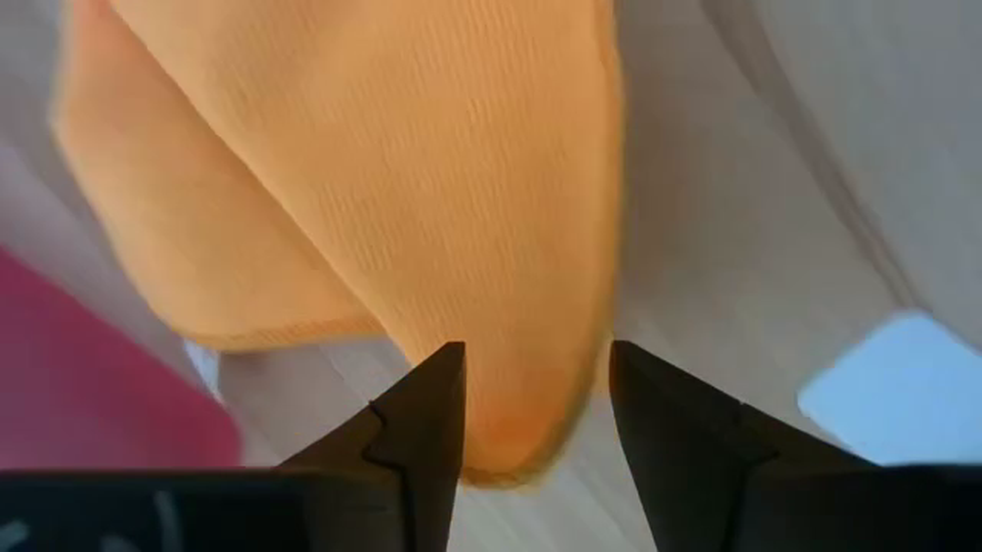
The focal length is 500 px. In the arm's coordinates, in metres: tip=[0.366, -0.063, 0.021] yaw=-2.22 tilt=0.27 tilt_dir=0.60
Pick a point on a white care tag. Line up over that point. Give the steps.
White care tag: pixel (895, 399)
Going straight down, the gripper lands at: (548, 349)
Error right in the picture ≈ 0.082 m
Error up in the picture ≈ -0.013 m
Picture right, in the arm's axes = (cos(yaw), sin(yaw)) = (cos(-2.22), sin(-2.22)) = (-0.605, -0.797)
Picture up, in the arm's axes = (-sin(yaw), cos(yaw)) = (0.797, -0.605)
Move = error right * picture right + error up * picture up = 0.082 * (-0.605, -0.797) + (-0.013) * (0.797, -0.605) = (-0.060, -0.057) m
Target = tip + move = (0.366, -0.063) + (-0.060, -0.057) = (0.306, -0.120) m
Distance to move = sqrt((-0.060)^2 + (-0.057)^2) = 0.083 m
Lined up already (within 0.02 m)? 0.083 >= 0.02, so no
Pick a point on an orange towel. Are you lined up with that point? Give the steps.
Orange towel: pixel (346, 155)
Going straight down, the gripper lands at: (548, 349)
Error right in the picture ≈ -0.052 m
Error up in the picture ≈ 0.046 m
Picture right, in the arm's axes = (cos(yaw), sin(yaw)) = (cos(-2.22), sin(-2.22)) = (-0.605, -0.797)
Picture up, in the arm's axes = (-sin(yaw), cos(yaw)) = (0.797, -0.605)
Move = error right * picture right + error up * picture up = -0.052 * (-0.605, -0.797) + 0.046 * (0.797, -0.605) = (0.068, 0.014) m
Target = tip + move = (0.366, -0.063) + (0.068, 0.014) = (0.434, -0.049) m
Distance to move = sqrt(0.068^2 + 0.014^2) = 0.069 m
Lined up (within 0.02 m)? 0.069 >= 0.02, so no
